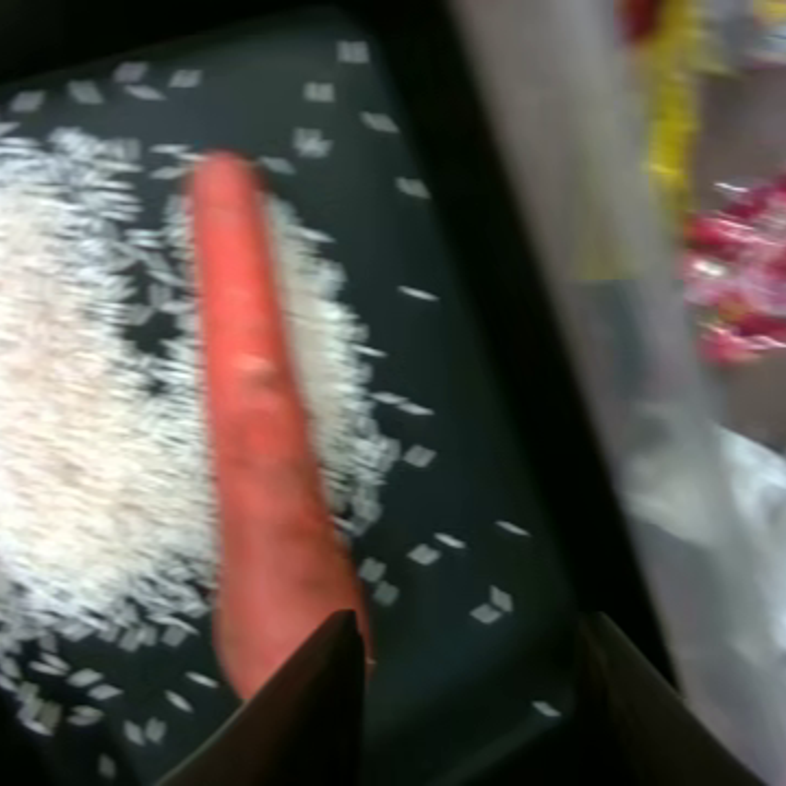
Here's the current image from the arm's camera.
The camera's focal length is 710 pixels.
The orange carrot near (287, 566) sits 98 mm from the gripper's fingertips.
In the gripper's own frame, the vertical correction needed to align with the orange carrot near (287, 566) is 47 mm down.
